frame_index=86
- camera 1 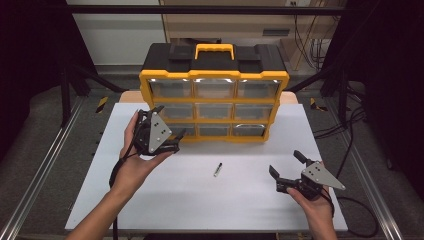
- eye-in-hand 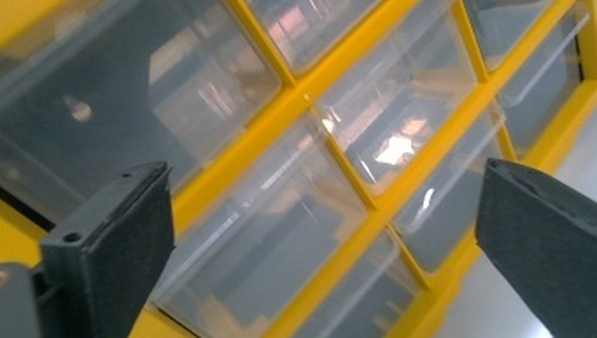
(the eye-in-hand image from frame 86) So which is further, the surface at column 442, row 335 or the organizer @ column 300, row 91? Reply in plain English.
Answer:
Probably the surface at column 442, row 335.
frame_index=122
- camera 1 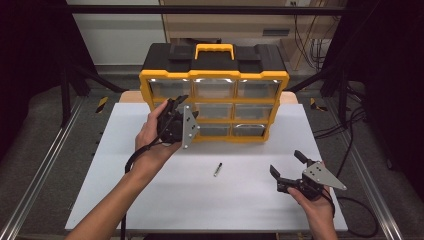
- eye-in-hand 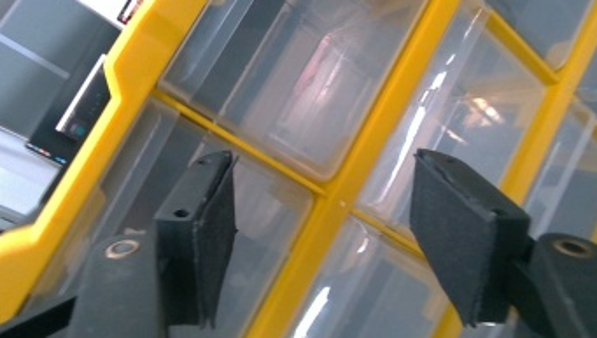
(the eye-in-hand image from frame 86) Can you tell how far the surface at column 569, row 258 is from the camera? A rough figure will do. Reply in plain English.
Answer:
Looks like 0.07 m.
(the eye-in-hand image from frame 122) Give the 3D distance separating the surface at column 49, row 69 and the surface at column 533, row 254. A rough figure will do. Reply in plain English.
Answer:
Roughly 1.99 m in a straight line.
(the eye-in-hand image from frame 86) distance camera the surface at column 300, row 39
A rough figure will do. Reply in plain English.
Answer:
0.19 m.
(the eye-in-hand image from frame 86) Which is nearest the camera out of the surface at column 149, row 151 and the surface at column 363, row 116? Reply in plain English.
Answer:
The surface at column 149, row 151 is closer.
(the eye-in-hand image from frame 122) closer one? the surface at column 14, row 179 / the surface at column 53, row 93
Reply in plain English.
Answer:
That's the surface at column 14, row 179.
